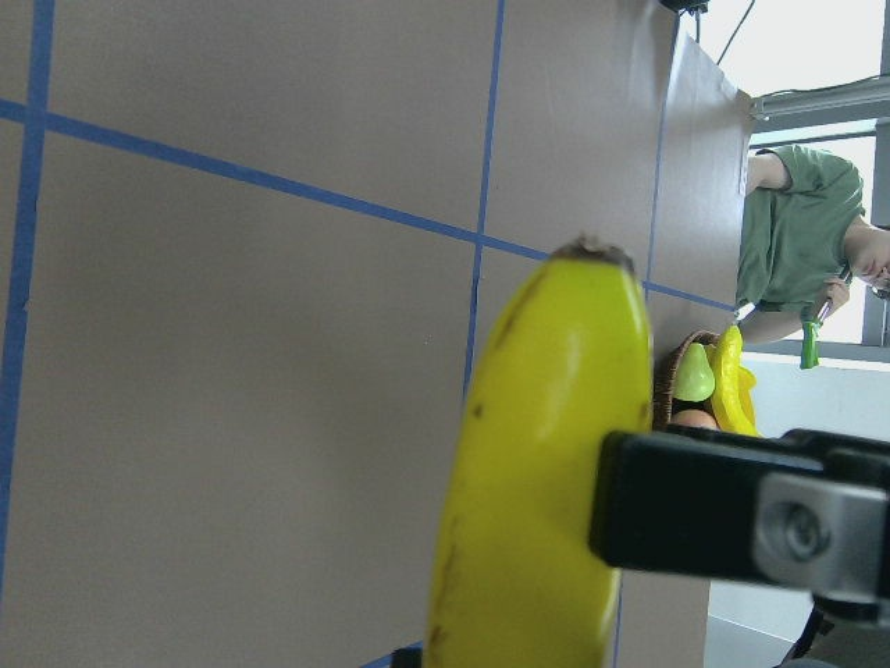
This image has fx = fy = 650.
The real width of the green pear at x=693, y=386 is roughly 0.054 metres.
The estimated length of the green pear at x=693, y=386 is 0.088 metres.
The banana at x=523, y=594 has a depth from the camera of 0.117 metres.
